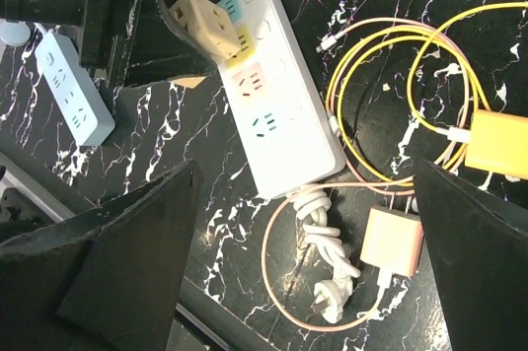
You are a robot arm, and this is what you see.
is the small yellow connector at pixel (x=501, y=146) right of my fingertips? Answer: Yes.
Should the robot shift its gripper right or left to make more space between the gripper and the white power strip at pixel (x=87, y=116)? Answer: Right.
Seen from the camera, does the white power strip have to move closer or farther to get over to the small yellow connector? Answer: Closer.
